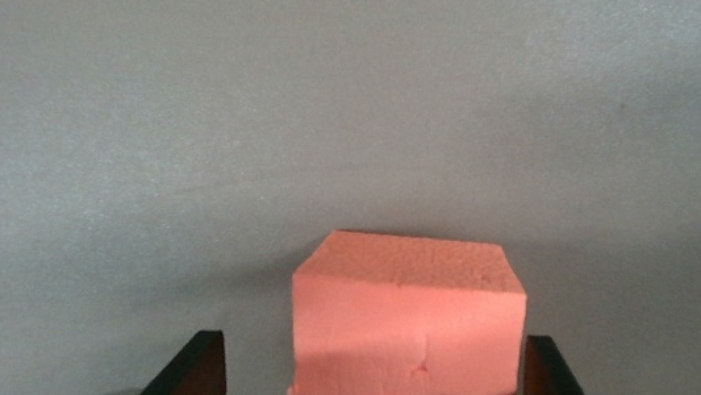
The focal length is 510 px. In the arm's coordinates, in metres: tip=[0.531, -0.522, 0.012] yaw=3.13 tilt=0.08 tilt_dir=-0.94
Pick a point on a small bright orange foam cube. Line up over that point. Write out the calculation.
Small bright orange foam cube: pixel (408, 357)
Where the gripper would land: (375, 364)
Offset right in the picture ≈ 0.012 m
Offset up in the picture ≈ 0.015 m
Picture right, in the arm's axes = (cos(yaw), sin(yaw)) = (cos(3.13), sin(3.13)) = (-1.000, 0.012)
Picture up, in the arm's axes = (-sin(yaw), cos(yaw)) = (-0.012, -1.000)
Move = offset right · picture right + offset up · picture up = 0.012 · (-1.000, 0.012) + 0.015 · (-0.012, -1.000) = (-0.012, -0.015) m
Target = tip + move = (0.531, -0.522) + (-0.012, -0.015) = (0.519, -0.537) m
Length of the move = √((-0.012)² + (-0.015)²) = 0.019 m
Lined up to begin with (within 0.02 m)? 0.019 < 0.02, so yes
